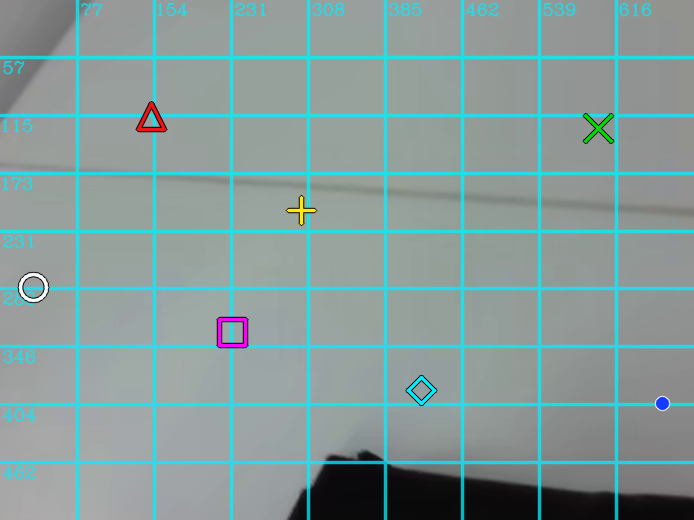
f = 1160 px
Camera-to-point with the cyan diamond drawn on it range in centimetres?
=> approximately 43.4 cm
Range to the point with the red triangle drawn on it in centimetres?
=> approximately 67.3 cm
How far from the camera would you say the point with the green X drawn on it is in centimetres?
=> approximately 47.4 cm
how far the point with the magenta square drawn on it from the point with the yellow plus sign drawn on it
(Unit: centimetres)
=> approximately 6.9 cm
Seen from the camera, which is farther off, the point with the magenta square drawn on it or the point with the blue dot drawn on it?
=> the point with the magenta square drawn on it
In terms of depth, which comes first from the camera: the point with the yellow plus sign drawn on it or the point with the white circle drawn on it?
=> the point with the yellow plus sign drawn on it
